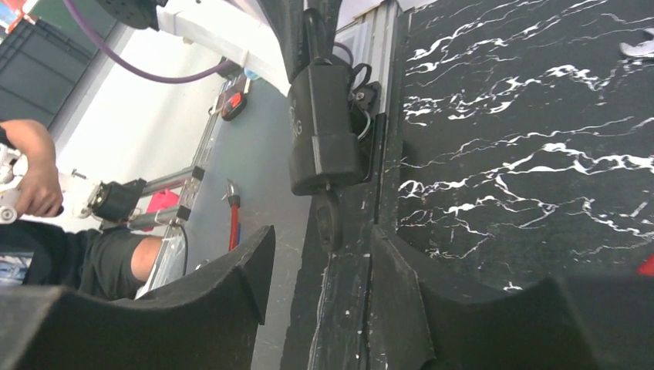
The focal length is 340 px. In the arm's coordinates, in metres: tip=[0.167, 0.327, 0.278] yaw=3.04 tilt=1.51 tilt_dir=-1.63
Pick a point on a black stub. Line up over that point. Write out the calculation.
Black stub: pixel (137, 15)
Spot straight below the gripper: (323, 231)
Error right in the picture ~ -0.215 m
Error up in the picture ~ 0.324 m
Picture right, in the arm's axes = (cos(yaw), sin(yaw)) = (cos(3.04), sin(3.04)) = (-0.995, 0.101)
Picture up, in the arm's axes = (-sin(yaw), cos(yaw)) = (-0.101, -0.995)
Move = error right * picture right + error up * picture up = -0.215 * (-0.995, 0.101) + 0.324 * (-0.101, -0.995) = (0.181, -0.344) m
Goal = tip + move = (0.167, 0.327) + (0.181, -0.344) = (0.348, -0.017) m
Distance to move = sqrt(0.181**2 + (-0.344)**2) = 0.389 m
Lined up to begin with (within 0.02 m)? 0.389 >= 0.02, so no
